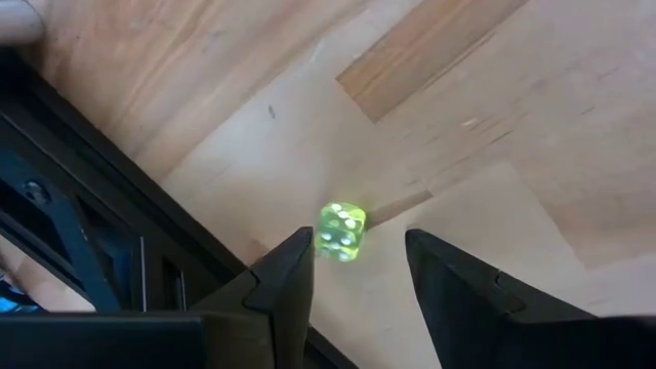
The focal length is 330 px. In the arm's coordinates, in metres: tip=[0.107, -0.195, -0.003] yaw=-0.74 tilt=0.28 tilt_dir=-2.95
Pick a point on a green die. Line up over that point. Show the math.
Green die: at (340, 232)
Where the gripper would land: (360, 244)
Error right in the image ≈ -0.006 m
Error up in the image ≈ 0.007 m
Image right, in the arm's axes = (cos(yaw), sin(yaw)) = (cos(-0.74), sin(-0.74)) = (0.738, -0.674)
Image up, in the arm's axes = (-sin(yaw), cos(yaw)) = (0.674, 0.738)
Move = error right · image right + error up · image up = -0.006 · (0.738, -0.674) + 0.007 · (0.674, 0.738) = (0.000, 0.009) m
New position = tip + move = (0.107, -0.195) + (0.000, 0.009) = (0.107, -0.186) m
Length of the move = √(0.000² + 0.009²) = 0.009 m
Lined up before the move (within 0.02 m)? 0.009 < 0.02, so yes
